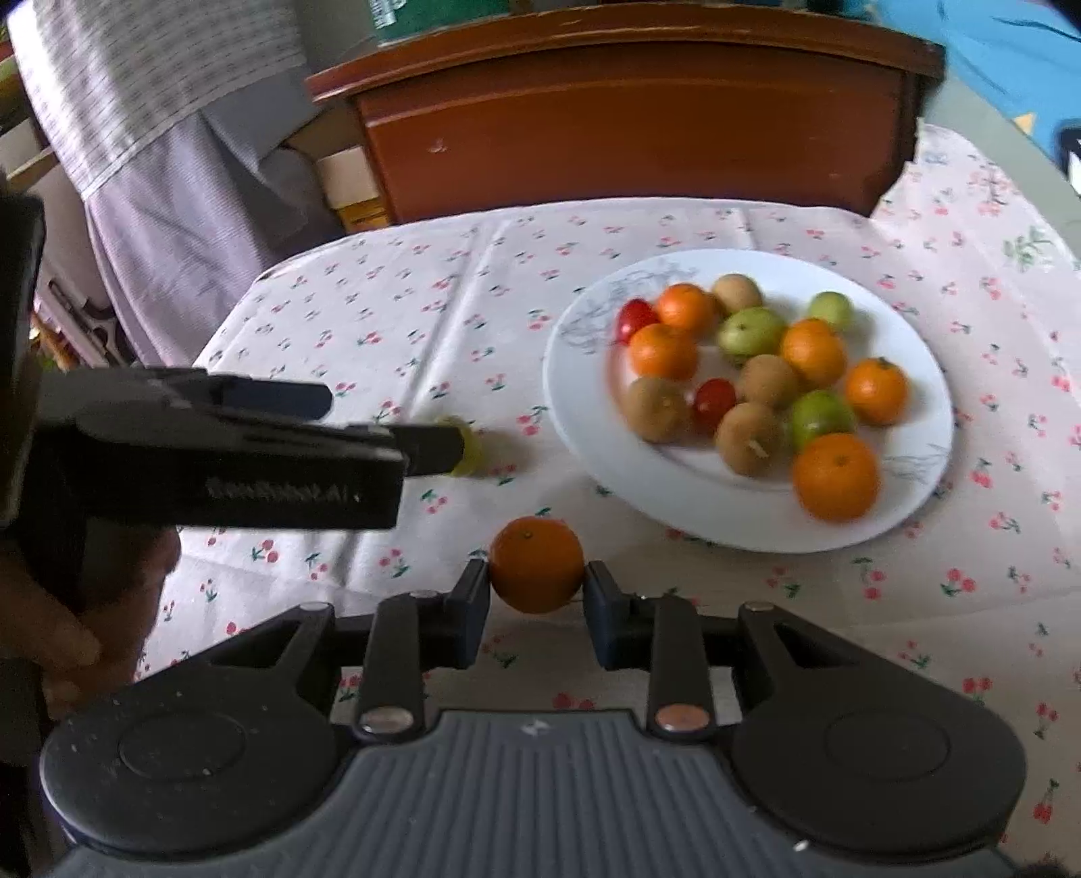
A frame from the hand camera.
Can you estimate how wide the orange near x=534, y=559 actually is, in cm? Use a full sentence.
Measured across, the orange near x=534, y=559 comes to 2.5 cm.

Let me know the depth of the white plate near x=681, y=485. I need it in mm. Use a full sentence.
From where the picture was taken, the white plate near x=681, y=485 is about 189 mm away.

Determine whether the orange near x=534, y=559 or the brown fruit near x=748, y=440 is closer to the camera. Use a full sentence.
Of the orange near x=534, y=559 and the brown fruit near x=748, y=440, nearest the camera position is the orange.

